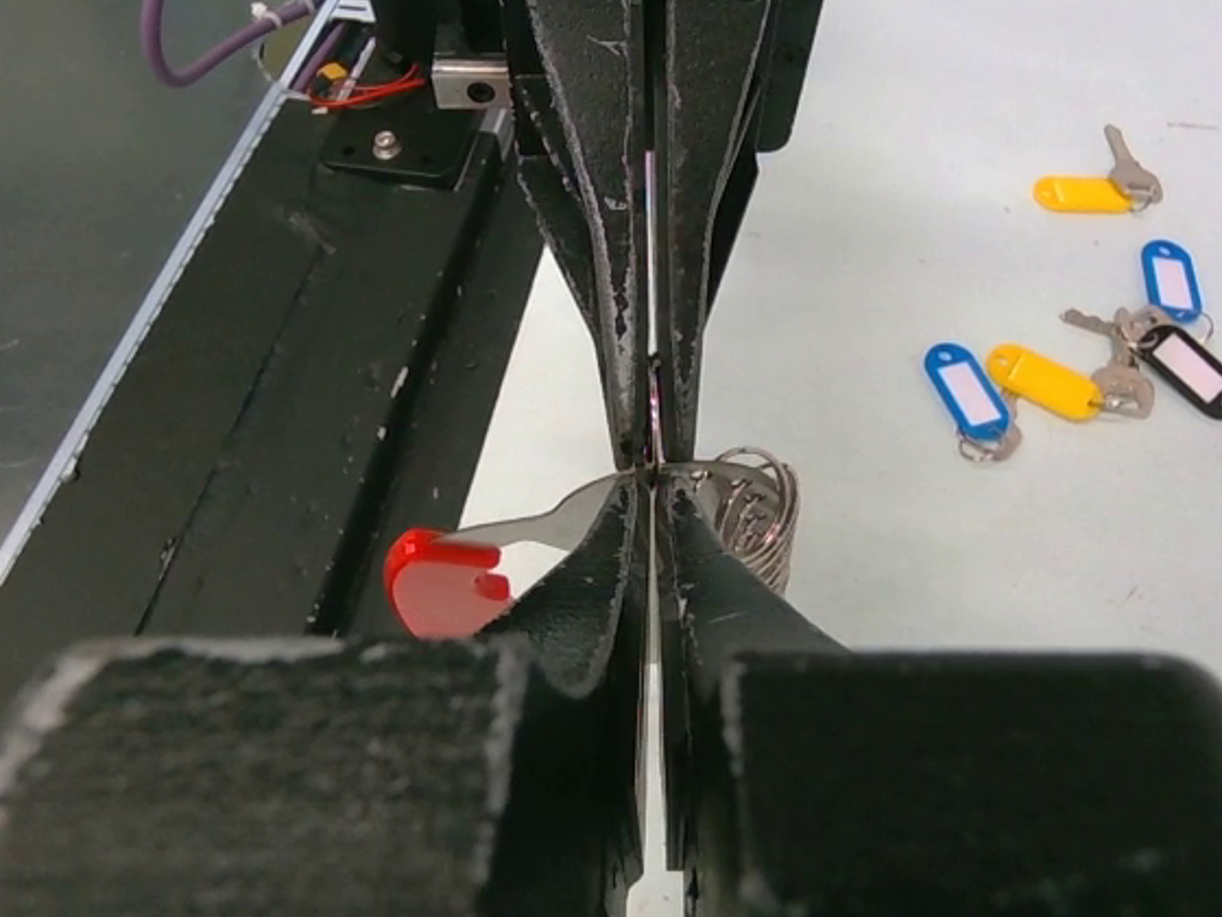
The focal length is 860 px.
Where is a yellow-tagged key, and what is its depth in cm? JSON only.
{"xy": [1031, 376], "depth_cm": 35.7}
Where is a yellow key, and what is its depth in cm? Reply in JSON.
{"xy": [1070, 195], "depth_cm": 40.9}
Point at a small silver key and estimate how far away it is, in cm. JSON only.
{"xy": [1137, 184], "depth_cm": 41.3}
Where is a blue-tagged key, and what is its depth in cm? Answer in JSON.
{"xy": [1170, 282], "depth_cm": 38.2}
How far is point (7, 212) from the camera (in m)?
0.411
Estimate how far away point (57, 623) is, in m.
0.307
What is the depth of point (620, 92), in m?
0.132
